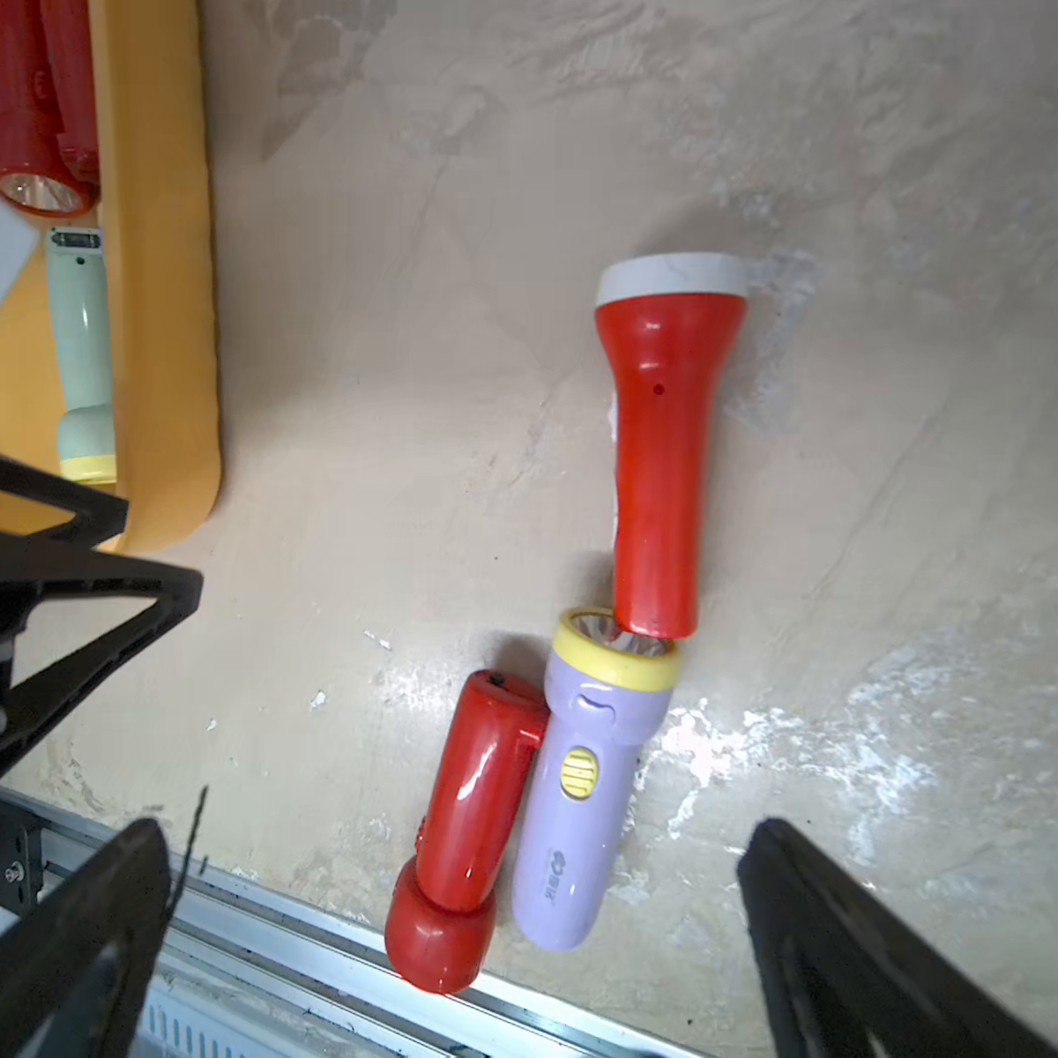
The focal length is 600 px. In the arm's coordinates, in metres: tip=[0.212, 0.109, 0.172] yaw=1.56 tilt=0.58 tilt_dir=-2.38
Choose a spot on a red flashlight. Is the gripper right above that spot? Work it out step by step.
Red flashlight: at (672, 299)
Going straight down, the gripper lands at: (607, 665)
Offset right in the image ≈ 0.019 m
Offset up in the image ≈ 0.109 m
Image right, in the arm's axes = (cos(yaw), sin(yaw)) = (cos(1.56), sin(1.56)) = (0.011, 1.000)
Image up, in the arm's axes = (-sin(yaw), cos(yaw)) = (-1.000, 0.011)
Move = offset right * image right + offset up * image up = 0.019 * (0.011, 1.000) + 0.109 * (-1.000, 0.011) = (-0.109, 0.020) m
Goal = tip + move = (0.212, 0.109) + (-0.109, 0.020) = (0.103, 0.129) m
Length of the move = sqrt((-0.109)^2 + 0.020^2) = 0.111 m
Lined up (within 0.02 m)? 0.111 >= 0.02, so no
